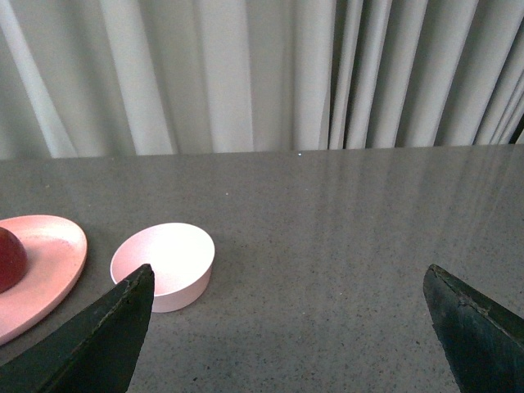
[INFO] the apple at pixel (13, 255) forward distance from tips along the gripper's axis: 23 cm
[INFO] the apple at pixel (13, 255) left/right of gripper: left
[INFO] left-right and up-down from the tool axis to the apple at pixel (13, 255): left: 31 cm, then down: 19 cm
